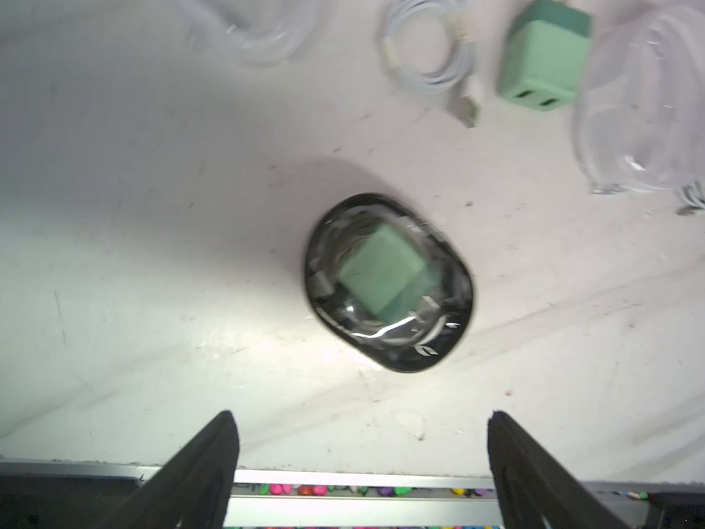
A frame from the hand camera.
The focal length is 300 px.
> Checking: how far is the point at column 408, row 83 from the point at column 602, row 267 (m)?
Approx. 0.19 m
> farther from camera: the point at column 454, row 493 than the point at column 408, row 83? Return a boolean.
True
> which one is more distant the point at column 474, row 158 or the point at column 621, row 389
The point at column 621, row 389
> Give me the direct distance from the point at column 454, row 493 to the point at column 621, row 389. Use m.
Approx. 0.16 m
> Say the depth of the point at column 475, row 425. Use m.
Approx. 0.22 m
> how far away is the point at column 602, row 267 from the camera in this shot
Use m.
Approx. 0.22 m
